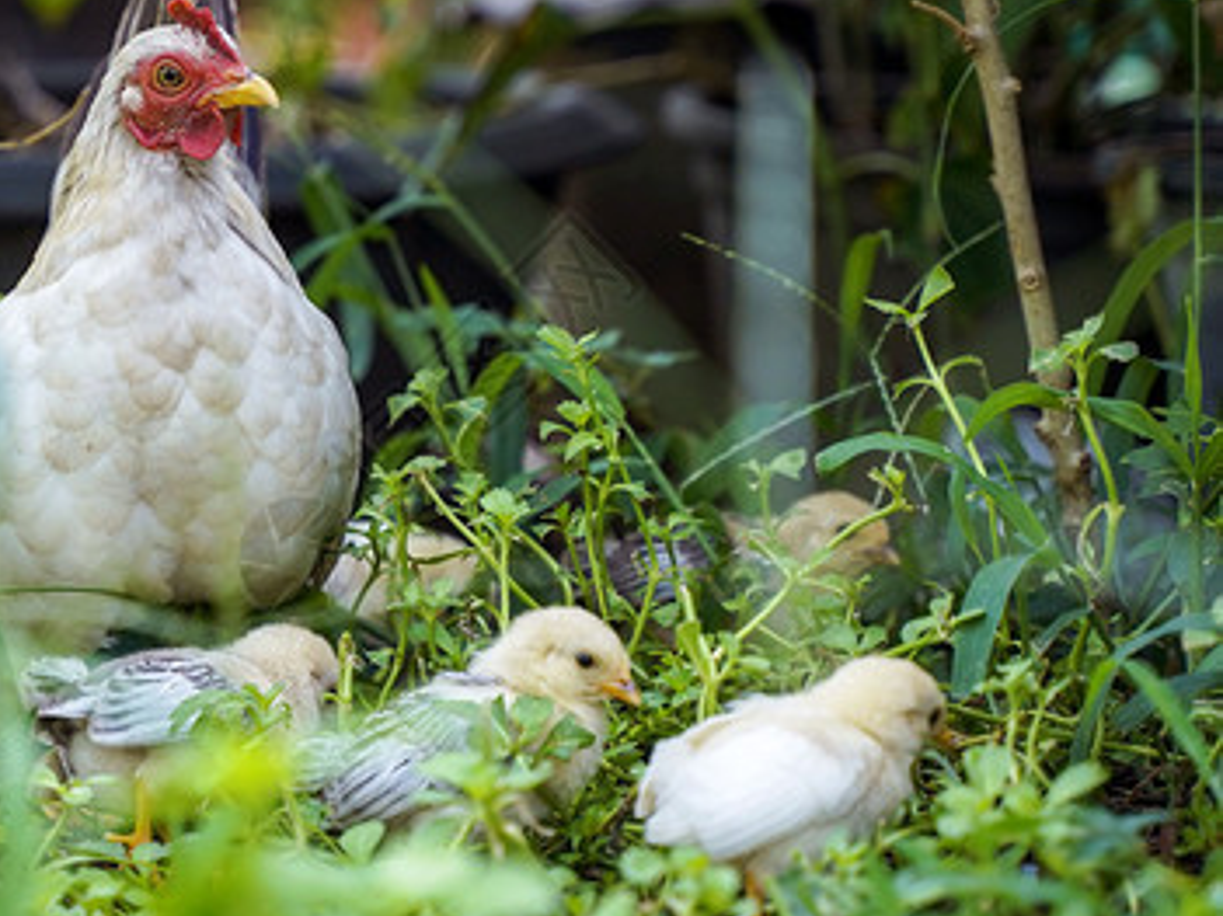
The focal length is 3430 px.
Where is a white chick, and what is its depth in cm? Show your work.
Pixel: (451, 715)
Edges: (315, 788), (621, 649)
Span in the image = sqrt((621 - 315)**2 + (788 - 649)**2) = 336 px
Physical span ~ 10.7 cm
Depth = focal length * physical span / span in the image = 3430 * 10.7 / 336 = 109.2 cm
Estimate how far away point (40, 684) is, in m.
1.145
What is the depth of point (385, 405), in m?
1.393
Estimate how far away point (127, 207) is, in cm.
120.2
